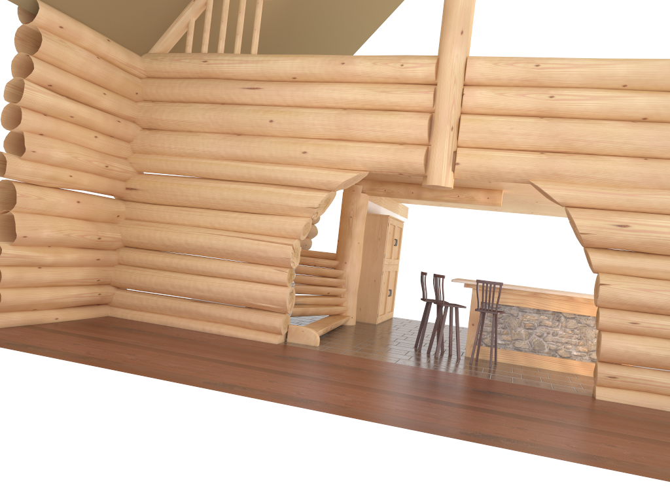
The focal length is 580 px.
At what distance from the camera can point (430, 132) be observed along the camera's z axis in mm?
8432

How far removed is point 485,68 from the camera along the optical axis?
26.7 ft

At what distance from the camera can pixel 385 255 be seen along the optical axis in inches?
500

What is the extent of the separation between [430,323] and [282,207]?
254 inches

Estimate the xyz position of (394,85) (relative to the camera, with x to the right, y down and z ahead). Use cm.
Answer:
(89, -245, 860)

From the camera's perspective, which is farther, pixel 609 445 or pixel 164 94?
pixel 164 94

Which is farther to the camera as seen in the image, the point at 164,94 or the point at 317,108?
the point at 164,94

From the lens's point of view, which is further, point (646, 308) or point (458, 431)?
point (646, 308)

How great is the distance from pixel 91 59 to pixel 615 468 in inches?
331

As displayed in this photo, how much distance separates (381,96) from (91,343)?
17.3 feet

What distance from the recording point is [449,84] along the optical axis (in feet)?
26.7

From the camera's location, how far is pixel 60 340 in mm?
7330

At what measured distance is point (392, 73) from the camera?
8.54 m

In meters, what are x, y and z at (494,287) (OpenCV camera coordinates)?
(2.44, 0.57, 8.87)

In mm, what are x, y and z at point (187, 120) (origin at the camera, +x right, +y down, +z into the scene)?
(-2402, -2125, 9447)

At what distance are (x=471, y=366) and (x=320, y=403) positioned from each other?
3777 mm

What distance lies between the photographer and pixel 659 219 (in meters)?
7.41

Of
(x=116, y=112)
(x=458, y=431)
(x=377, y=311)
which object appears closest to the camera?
(x=458, y=431)

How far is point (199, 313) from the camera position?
9.28 metres

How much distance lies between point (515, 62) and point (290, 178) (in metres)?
3.64

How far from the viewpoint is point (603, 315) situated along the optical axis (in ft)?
24.9

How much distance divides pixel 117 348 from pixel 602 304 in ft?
20.6

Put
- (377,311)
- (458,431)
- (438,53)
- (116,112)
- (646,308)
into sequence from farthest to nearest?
1. (377,311)
2. (116,112)
3. (438,53)
4. (646,308)
5. (458,431)
